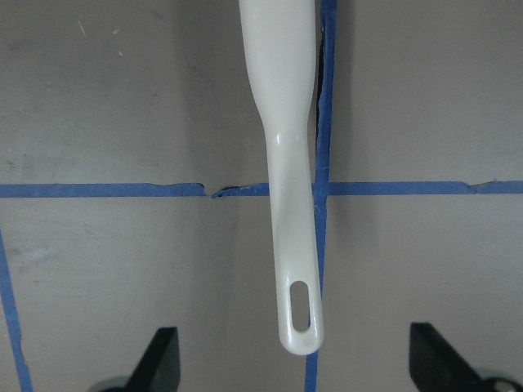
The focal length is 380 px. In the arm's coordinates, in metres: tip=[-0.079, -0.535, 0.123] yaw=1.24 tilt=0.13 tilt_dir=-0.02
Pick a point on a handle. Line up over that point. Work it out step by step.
Handle: at (279, 28)
Going straight down, the gripper lands at: (282, 284)
Error right in the image: about 0.002 m
Error up in the image: about 0.133 m
Image right, in the arm's axes = (cos(yaw), sin(yaw)) = (cos(1.24), sin(1.24)) = (0.325, 0.946)
Image up, in the arm's axes = (-sin(yaw), cos(yaw)) = (-0.946, 0.325)
Move = error right * image right + error up * image up = 0.002 * (0.325, 0.946) + 0.133 * (-0.946, 0.325) = (-0.125, 0.045) m
Target = tip + move = (-0.079, -0.535) + (-0.125, 0.045) = (-0.204, -0.490) m
Distance to move = sqrt((-0.125)^2 + 0.045^2) = 0.133 m
Lined up already (within 0.02 m)? 0.133 >= 0.02, so no
